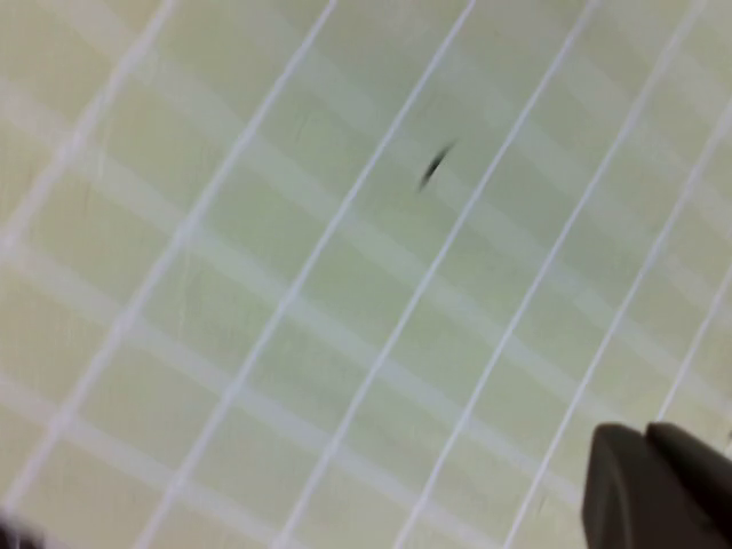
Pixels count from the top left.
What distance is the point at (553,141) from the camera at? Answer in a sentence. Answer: The estimated depth of the point at (553,141) from the camera is 0.356 m.
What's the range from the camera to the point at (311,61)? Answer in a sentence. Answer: The image puts the point at (311,61) at a depth of 0.306 m.
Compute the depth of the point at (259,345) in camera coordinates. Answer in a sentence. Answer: The image puts the point at (259,345) at a depth of 0.300 m.
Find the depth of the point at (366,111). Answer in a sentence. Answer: Relative to the camera, the point at (366,111) sits at a depth of 0.317 m.
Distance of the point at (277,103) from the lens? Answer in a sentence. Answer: The distance from the camera to the point at (277,103) comes out to 0.301 m.
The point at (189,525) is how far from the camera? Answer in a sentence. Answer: The camera sees the point at (189,525) at a depth of 0.288 m.
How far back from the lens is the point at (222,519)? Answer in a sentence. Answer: The scene depth at the point at (222,519) is 0.293 m.
